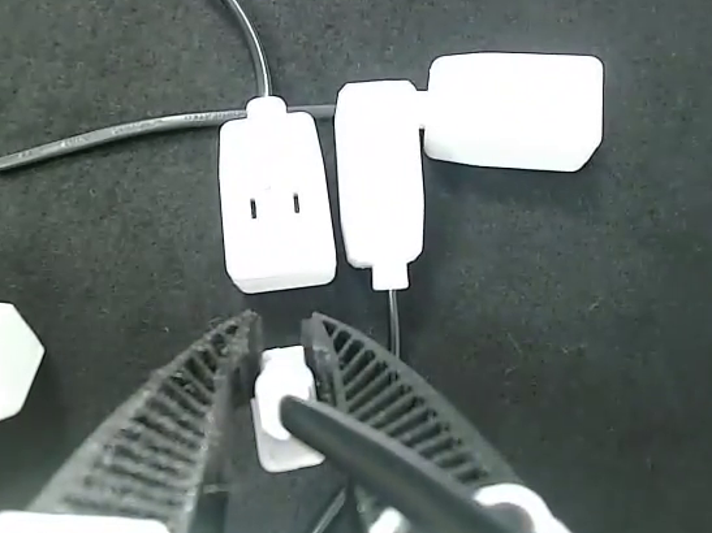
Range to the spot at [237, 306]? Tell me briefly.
Seen from the camera, the spot at [237, 306] lies at a depth of 0.175m.
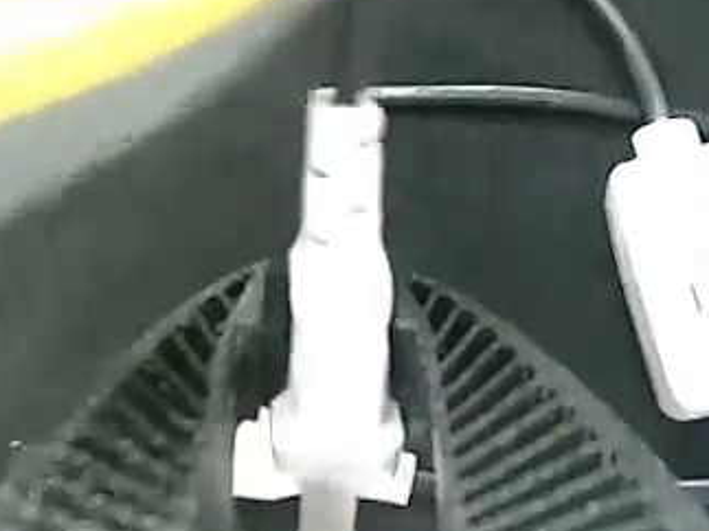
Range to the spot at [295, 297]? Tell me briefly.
Seen from the camera, the spot at [295, 297] lies at a depth of 0.124m.
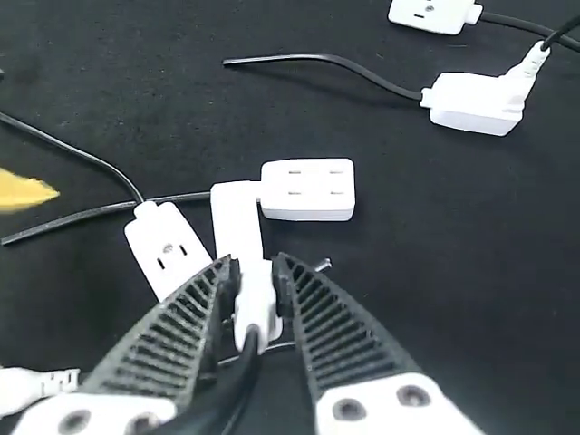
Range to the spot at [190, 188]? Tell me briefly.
Seen from the camera, the spot at [190, 188] lies at a depth of 0.229m.
